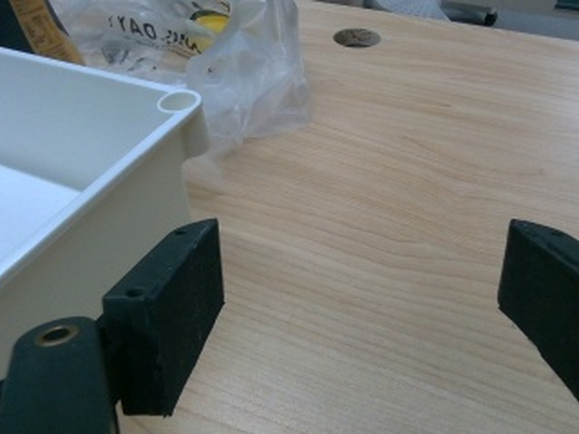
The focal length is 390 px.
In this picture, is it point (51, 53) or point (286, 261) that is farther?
point (51, 53)

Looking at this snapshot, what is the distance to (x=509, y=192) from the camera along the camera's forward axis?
0.237 meters

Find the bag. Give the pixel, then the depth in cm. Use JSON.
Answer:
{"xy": [234, 62], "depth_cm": 26.1}

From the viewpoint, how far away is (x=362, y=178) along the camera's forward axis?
255 mm

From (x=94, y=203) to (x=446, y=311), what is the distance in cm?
15.7

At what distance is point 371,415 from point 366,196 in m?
0.128

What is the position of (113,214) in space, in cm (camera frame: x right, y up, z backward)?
(-6.5, 0.1, -15.3)

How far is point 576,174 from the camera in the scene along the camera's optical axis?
0.802 feet

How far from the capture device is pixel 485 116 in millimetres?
295

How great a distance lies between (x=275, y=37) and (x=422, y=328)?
0.211 meters

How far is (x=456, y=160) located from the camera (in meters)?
0.262

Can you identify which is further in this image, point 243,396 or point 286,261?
point 286,261

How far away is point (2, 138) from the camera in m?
0.258

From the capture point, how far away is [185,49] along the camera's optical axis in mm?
369

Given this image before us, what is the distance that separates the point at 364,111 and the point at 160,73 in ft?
0.601

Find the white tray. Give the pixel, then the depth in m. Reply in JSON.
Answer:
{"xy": [80, 136], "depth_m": 0.225}

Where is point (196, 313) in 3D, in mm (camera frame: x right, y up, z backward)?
(-19, -20, -85)

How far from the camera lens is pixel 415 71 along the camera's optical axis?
0.349 m

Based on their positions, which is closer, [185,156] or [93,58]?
[185,156]
